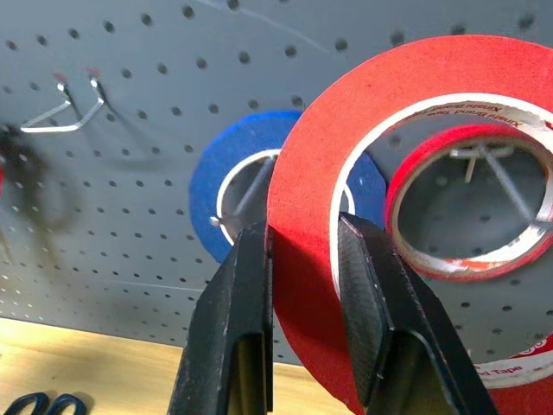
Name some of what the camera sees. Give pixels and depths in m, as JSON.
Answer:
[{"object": "tape", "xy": [363, 198], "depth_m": 0.185}]

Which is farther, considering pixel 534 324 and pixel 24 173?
pixel 24 173

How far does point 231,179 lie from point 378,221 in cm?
8.6

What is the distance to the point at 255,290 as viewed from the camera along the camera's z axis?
6.5cm

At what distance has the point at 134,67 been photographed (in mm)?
195

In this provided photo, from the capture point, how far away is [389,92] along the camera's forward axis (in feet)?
0.307

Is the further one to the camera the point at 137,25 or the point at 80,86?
the point at 80,86

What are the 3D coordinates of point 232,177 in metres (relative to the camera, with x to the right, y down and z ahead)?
(-0.022, -0.015, 0.193)

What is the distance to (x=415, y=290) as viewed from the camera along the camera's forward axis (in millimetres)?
66

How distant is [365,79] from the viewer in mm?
94

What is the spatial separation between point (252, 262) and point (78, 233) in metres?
0.281

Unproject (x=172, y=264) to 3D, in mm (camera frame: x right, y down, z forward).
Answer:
(-83, 51, 288)

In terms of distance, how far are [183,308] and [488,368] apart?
274 millimetres

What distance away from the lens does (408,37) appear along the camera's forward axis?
0.502 ft

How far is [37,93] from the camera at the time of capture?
0.223 meters

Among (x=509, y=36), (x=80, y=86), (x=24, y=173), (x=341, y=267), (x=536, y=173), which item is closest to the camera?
(x=341, y=267)

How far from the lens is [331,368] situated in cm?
8.7

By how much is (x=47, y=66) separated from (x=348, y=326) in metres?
0.234
